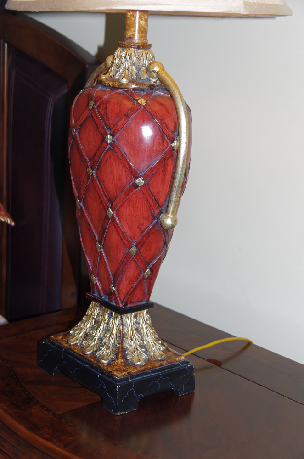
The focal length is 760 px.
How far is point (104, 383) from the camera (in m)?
1.122
